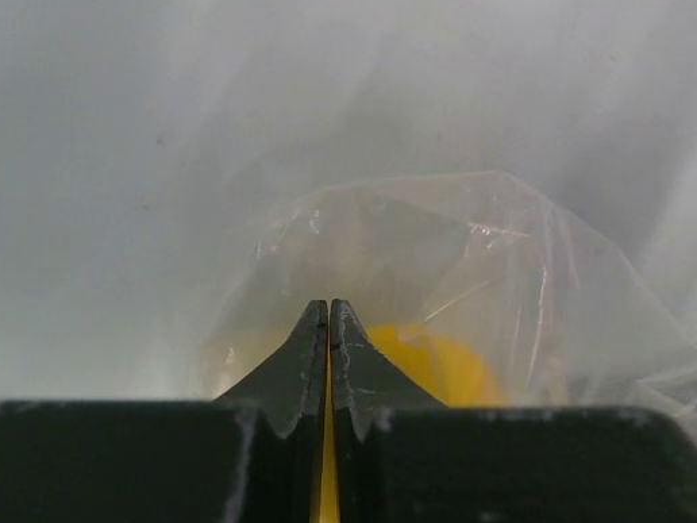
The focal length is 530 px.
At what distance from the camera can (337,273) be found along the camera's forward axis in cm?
19.0

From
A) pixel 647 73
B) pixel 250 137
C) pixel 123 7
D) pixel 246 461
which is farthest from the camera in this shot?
pixel 647 73

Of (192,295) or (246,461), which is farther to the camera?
(192,295)

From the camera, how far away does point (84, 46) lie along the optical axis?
12.9 centimetres

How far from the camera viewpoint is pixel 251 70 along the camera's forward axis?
0.15 metres

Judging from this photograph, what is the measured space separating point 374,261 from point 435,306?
36 mm

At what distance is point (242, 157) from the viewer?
0.16 metres

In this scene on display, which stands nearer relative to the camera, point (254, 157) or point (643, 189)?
point (254, 157)

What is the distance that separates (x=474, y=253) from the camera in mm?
219

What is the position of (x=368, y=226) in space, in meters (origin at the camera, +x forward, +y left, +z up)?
(0.193, -0.006, 0.013)

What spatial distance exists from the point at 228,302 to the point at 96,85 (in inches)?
2.97

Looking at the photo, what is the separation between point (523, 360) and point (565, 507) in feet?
0.73

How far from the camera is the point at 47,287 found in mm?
141

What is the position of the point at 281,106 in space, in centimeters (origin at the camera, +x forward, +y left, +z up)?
(15.8, 2.1, 4.8)

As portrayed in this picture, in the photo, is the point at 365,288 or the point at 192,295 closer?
the point at 192,295

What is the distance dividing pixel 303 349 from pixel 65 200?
0.08m

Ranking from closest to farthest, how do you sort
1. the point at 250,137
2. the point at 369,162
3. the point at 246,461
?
the point at 246,461
the point at 250,137
the point at 369,162

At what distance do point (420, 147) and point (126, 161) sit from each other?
0.325 ft

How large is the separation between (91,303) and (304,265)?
0.07 m

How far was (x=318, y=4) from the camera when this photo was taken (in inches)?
6.09

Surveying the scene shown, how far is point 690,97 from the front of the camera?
248 millimetres

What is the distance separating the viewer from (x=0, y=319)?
0.450ft

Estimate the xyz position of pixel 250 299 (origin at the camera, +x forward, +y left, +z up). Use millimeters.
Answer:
(177, 34, -12)
